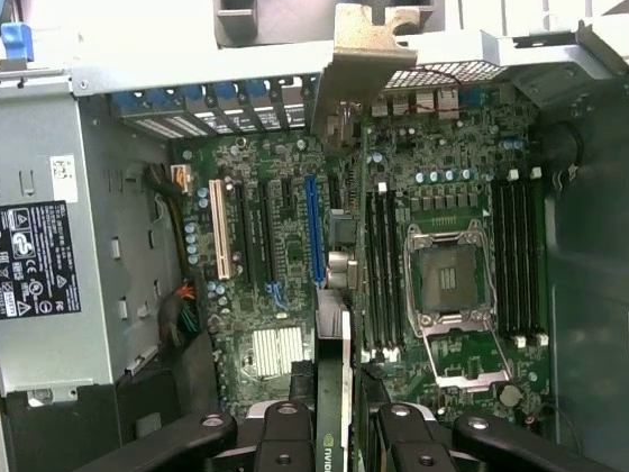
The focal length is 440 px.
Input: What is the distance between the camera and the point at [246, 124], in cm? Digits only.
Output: 34.7
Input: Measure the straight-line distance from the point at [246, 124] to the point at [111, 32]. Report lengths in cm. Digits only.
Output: 17.2
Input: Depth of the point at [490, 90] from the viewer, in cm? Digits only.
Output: 38.1
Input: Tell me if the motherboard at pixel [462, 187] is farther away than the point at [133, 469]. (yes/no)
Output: yes
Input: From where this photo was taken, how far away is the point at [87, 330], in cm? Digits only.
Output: 25.2
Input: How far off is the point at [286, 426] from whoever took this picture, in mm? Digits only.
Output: 98
